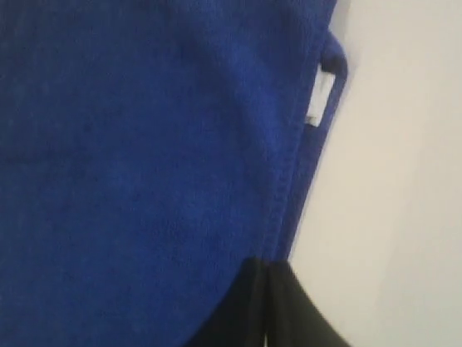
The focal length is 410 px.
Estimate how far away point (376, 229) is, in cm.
18.8
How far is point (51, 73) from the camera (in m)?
0.212
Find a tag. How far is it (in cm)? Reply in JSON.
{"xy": [315, 99], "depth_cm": 19.0}
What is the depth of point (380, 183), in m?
0.189
